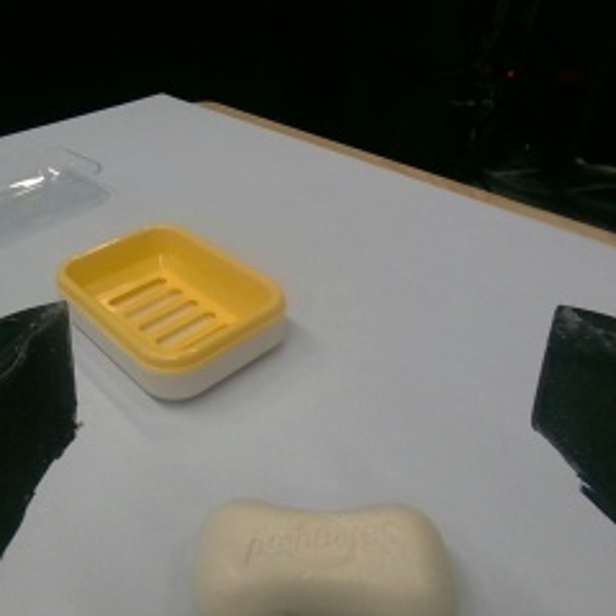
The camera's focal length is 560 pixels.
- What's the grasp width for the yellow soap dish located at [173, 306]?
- 9.6cm
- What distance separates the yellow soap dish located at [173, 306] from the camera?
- 35.1cm
